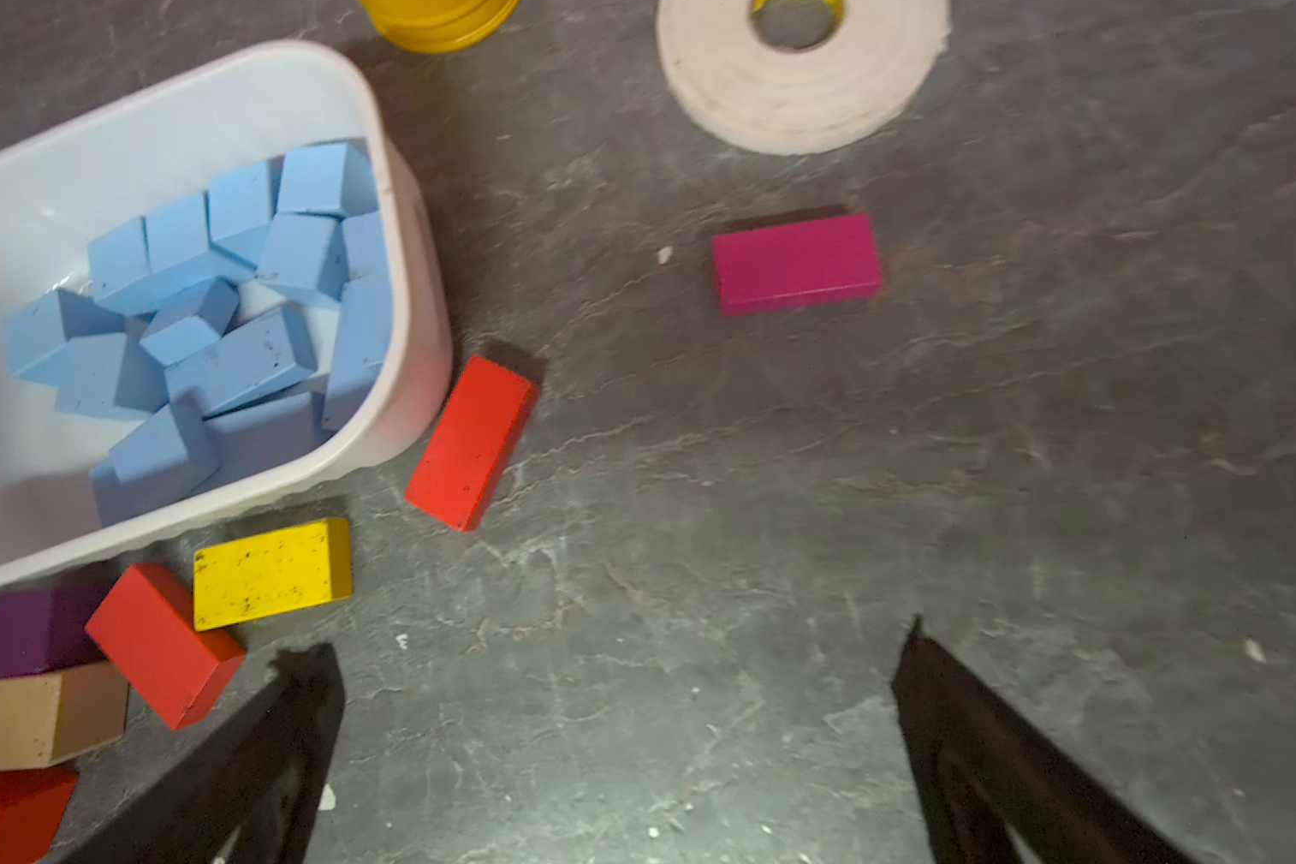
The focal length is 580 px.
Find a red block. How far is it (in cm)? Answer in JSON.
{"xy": [180, 665], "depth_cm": 22.6}
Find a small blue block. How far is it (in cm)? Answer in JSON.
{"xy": [191, 323], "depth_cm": 24.7}
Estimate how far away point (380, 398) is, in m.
0.183
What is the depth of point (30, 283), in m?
0.285
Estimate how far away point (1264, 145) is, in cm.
21.9
